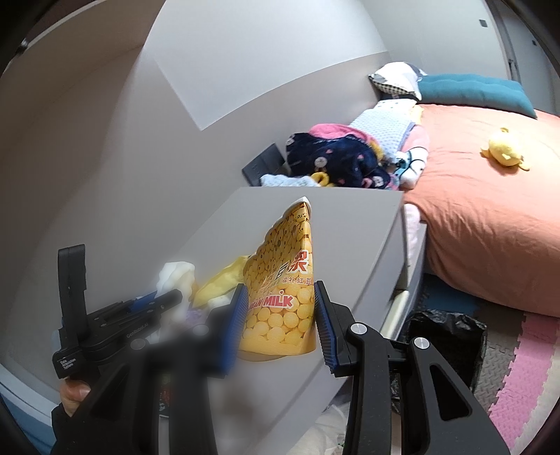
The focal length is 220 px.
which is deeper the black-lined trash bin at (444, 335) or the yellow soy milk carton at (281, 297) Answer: The black-lined trash bin
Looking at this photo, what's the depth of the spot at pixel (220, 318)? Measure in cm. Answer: 8.6 centimeters
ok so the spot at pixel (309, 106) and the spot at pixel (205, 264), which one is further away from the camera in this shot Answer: The spot at pixel (309, 106)
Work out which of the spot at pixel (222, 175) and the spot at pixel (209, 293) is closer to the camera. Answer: The spot at pixel (209, 293)
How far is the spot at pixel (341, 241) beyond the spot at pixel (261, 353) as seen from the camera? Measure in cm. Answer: 22.3 centimeters
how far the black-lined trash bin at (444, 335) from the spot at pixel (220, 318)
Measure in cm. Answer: 87.8 centimeters
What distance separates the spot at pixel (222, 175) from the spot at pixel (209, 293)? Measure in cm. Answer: 40.3 centimeters
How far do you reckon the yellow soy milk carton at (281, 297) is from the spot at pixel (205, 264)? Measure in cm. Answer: 37.9 centimeters
